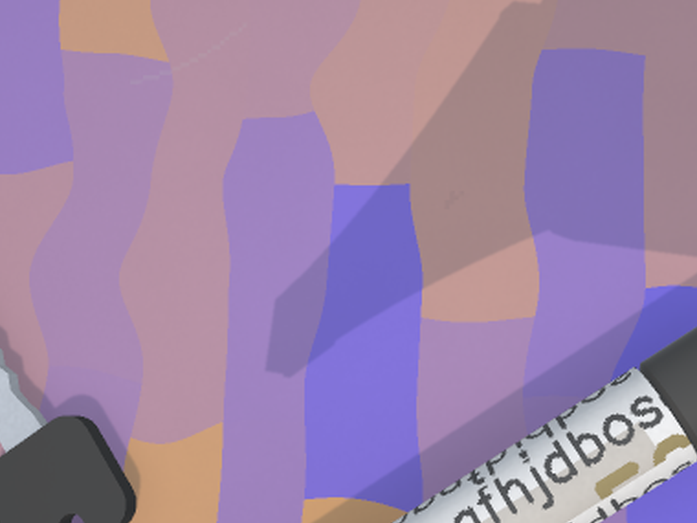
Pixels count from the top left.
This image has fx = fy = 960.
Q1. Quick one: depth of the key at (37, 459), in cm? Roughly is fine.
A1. The picture puts the key at (37, 459) at a depth of 14 cm.

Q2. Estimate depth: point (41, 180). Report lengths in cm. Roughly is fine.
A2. Point (41, 180) lies at roughly 15 cm from the camera.

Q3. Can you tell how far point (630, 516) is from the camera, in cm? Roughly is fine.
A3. The range from the camera to point (630, 516) is 12 cm.

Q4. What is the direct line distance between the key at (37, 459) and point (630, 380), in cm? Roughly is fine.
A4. Measured point to point, the key at (37, 459) and point (630, 380) are 8 cm apart.

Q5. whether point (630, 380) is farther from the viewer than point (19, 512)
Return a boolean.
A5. False

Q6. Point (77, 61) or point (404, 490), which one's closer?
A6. Comparing point (404, 490) and point (77, 61), the smaller distance from the camera belongs to point (404, 490).

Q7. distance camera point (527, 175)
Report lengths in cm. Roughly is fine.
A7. Point (527, 175) has a depth from the camera of 13 cm.

